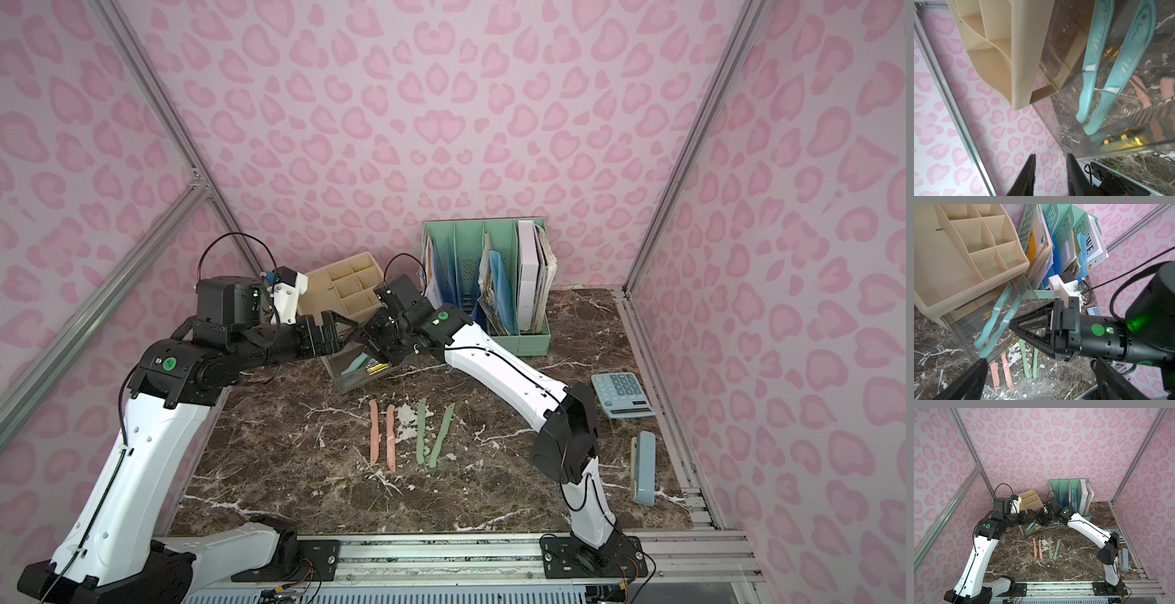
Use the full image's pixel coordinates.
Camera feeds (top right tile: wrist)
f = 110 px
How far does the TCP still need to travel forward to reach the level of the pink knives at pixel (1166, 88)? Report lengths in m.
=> ~0.134 m
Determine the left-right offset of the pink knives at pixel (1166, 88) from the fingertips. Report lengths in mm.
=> 220 mm to the right
